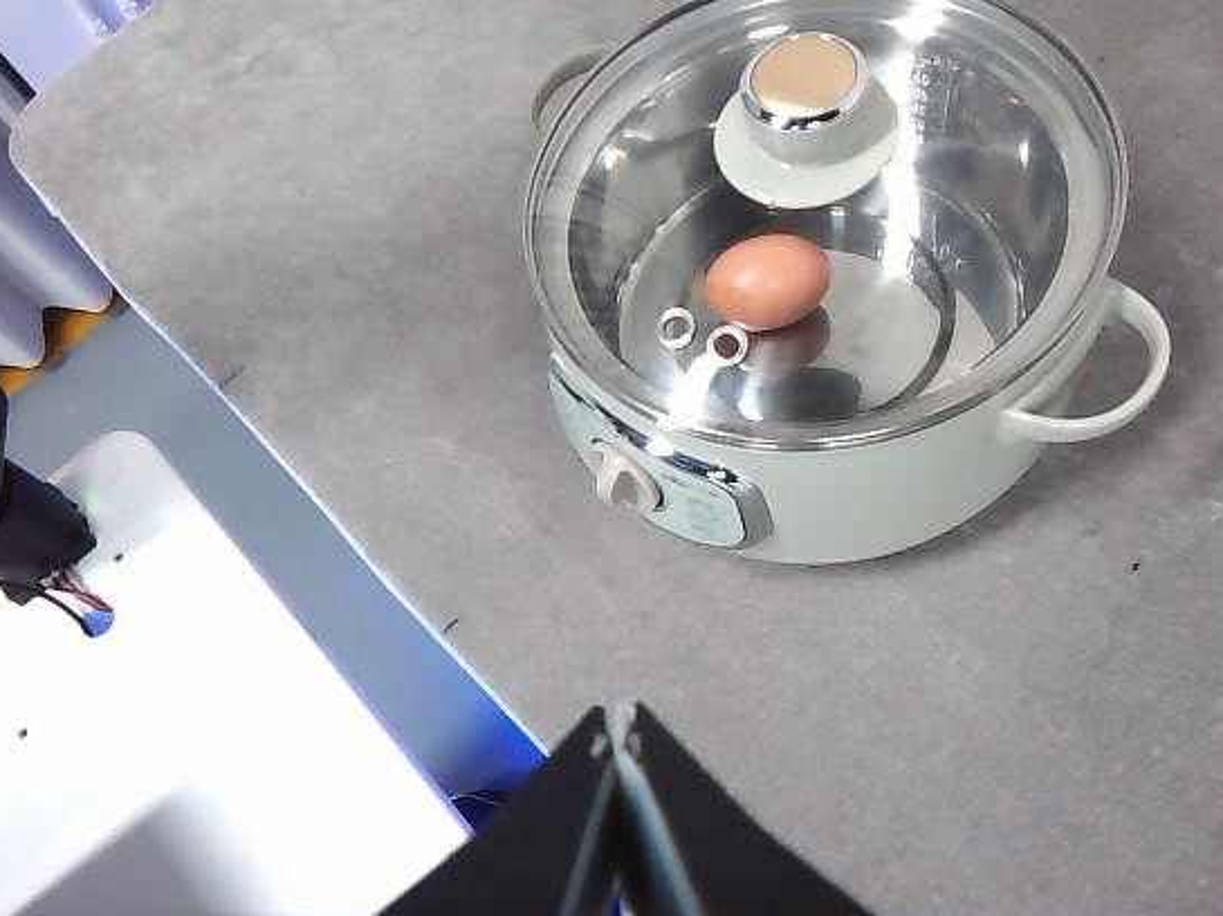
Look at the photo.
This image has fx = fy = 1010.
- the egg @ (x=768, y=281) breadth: 39 millimeters
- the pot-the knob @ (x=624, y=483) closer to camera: the pot
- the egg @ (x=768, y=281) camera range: 429 millimeters
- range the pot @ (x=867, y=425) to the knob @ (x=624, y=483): 115 millimeters
